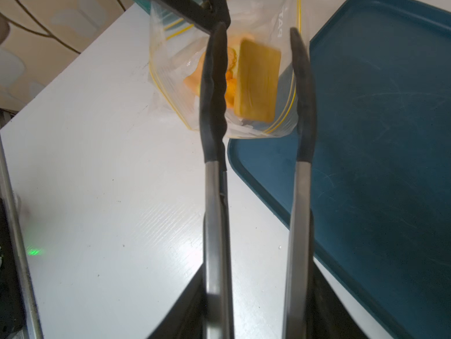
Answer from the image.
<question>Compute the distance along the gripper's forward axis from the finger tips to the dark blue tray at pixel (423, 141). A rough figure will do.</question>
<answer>0.11 meters</answer>
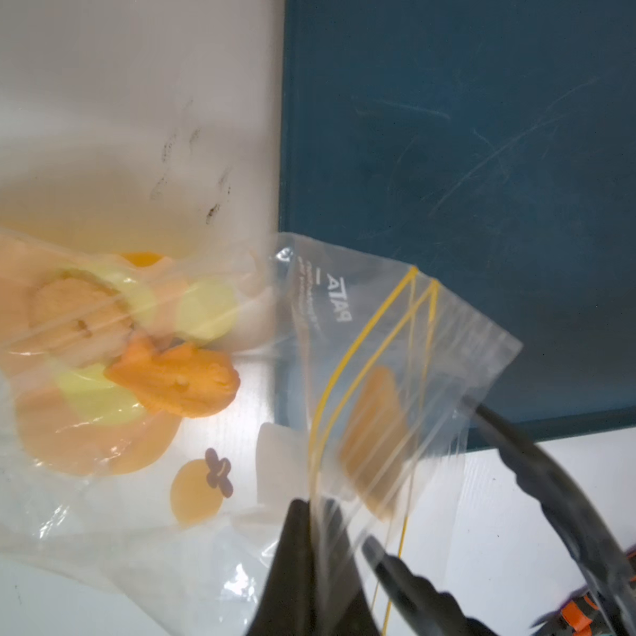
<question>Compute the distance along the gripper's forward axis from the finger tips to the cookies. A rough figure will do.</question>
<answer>0.07 meters</answer>
